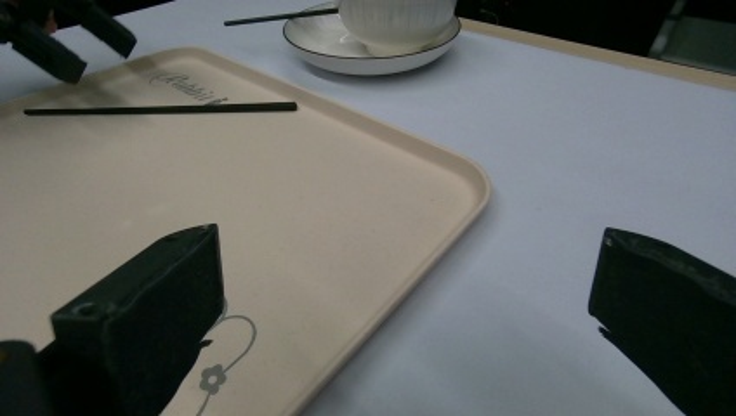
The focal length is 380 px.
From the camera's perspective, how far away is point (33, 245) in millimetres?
220

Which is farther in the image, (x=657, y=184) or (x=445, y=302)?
(x=657, y=184)

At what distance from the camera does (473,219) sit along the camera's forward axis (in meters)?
0.210

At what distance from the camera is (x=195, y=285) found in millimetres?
77

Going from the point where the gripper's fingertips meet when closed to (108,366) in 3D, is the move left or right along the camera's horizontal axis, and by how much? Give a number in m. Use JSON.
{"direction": "left", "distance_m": 0.048}

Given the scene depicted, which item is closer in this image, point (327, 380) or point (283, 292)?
point (327, 380)

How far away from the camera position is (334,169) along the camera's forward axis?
25.7cm

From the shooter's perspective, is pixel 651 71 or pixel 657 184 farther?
pixel 651 71

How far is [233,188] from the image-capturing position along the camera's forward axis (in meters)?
0.247

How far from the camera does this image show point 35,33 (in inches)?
10.98

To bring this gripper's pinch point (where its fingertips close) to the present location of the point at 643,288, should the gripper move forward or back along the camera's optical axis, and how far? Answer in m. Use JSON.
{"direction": "back", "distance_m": 0.035}

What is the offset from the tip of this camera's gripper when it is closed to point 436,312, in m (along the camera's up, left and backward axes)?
(-0.044, -0.024, -0.069)

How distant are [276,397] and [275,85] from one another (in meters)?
0.263

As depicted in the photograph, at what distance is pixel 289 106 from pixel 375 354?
0.218 meters

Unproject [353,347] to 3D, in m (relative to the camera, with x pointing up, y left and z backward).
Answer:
(-0.060, 0.006, -0.161)

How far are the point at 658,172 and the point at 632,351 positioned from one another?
0.714ft

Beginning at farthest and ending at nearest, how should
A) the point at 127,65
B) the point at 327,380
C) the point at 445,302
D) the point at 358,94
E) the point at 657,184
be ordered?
the point at 127,65 > the point at 358,94 > the point at 657,184 > the point at 445,302 > the point at 327,380

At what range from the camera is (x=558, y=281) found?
7.49 inches

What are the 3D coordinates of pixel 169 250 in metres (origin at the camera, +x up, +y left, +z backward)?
(-0.009, 0.040, -0.075)

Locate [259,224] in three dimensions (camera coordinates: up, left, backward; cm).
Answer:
(-1.0, 6.4, -22.4)

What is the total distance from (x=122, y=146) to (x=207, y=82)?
0.107m

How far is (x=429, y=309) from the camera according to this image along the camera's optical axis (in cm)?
18.3

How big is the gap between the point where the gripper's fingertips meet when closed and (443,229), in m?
0.108

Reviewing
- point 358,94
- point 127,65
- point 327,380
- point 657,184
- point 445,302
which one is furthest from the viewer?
point 127,65

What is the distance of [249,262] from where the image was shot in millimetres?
204

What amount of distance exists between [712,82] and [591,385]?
1.082ft

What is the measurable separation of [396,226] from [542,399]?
0.109 meters
